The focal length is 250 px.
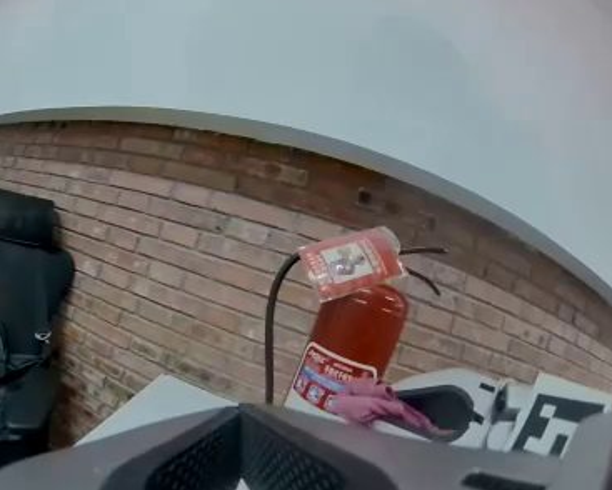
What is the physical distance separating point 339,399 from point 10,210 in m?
1.039

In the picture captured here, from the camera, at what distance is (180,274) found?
620 millimetres

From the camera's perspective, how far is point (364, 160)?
60.3 cm

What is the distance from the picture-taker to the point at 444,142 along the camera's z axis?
55.6 centimetres

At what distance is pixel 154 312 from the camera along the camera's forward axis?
600mm

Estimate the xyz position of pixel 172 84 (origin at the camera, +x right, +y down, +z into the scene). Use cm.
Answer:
(-30.5, -41.9, 52.9)

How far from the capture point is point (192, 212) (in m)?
0.643

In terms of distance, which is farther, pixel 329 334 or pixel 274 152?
pixel 274 152

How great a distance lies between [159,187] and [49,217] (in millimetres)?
391

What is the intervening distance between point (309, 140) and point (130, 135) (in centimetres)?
56.5

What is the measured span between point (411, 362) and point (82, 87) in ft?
4.065

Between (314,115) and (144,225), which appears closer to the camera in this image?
(314,115)

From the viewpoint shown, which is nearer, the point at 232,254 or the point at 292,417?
the point at 292,417

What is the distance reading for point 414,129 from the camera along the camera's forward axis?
1.816 feet

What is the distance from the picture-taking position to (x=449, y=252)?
2.258 ft

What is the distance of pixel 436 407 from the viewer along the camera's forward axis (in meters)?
0.213

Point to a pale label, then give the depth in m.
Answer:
(327, 385), 0.322 m

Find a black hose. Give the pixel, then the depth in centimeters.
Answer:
(269, 324), 39.2 centimeters

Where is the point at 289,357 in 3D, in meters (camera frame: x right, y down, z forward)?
(-0.035, 0.293, 0.620)
